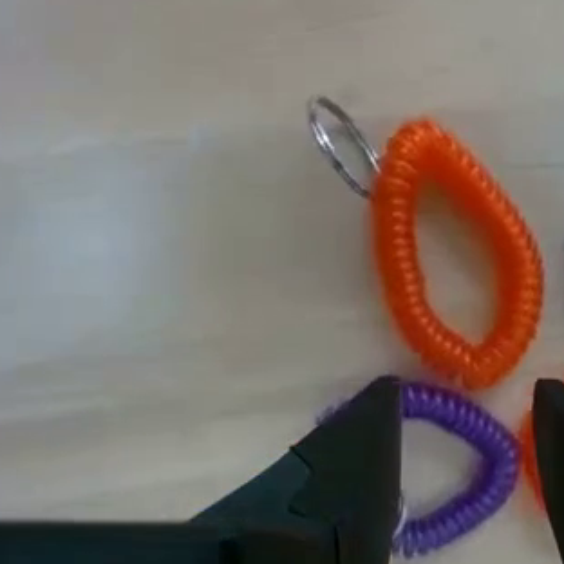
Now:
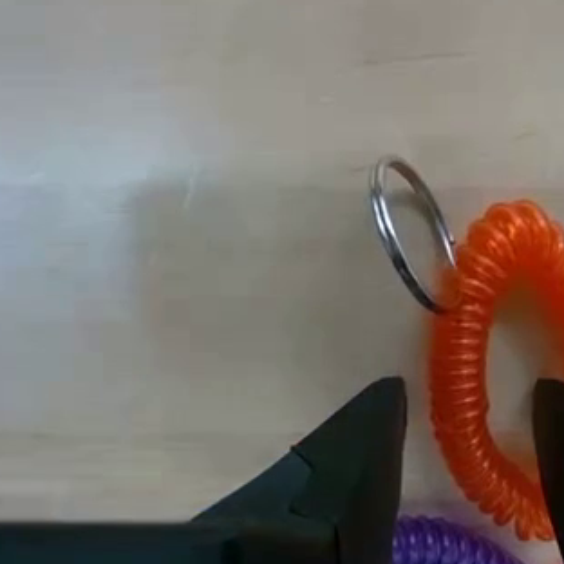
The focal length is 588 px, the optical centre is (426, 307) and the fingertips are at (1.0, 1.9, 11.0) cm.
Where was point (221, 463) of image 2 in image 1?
[232, 365]
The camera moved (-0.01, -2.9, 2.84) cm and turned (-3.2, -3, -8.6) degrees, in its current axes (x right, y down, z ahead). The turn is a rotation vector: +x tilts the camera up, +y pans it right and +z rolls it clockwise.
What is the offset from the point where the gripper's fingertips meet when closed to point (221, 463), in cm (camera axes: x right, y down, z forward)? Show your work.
Match in image 1: (232, 365)
Lens distortion: small
Without the rotation = (232, 365) rotated by (3.2, 3, 8.6) degrees = (262, 305)
Parallax in y = 305 - 463 = -158 px
Pixels from centre = 305 - 307 = -2 px
Depth = (focal length * move down - pixels from centre * move ahead) / parallax = (588 * (-2.9) - (-2) * 2.84) / (-158) = (-1705.2 - (-5.68)) / (-158) = -1699.52 / (-158) = 10.8 cm
Right of the camera = (x - centre x) * depth / focal length = (221 - 426) * 10.8 / 588 = -3.8 cm
Down from the camera = (y - centre y) * depth / focal length = (463 - 307) * 10.8 / 588 = 2.9 cm
Offset = (right, down, depth) - fingertips = (-3.8, 2.9, 10.8) - (1.0, 1.9, 11.0) = (-4.8, 1.0, -0.2) cm
Would closing now pinch that exact spot? maybe
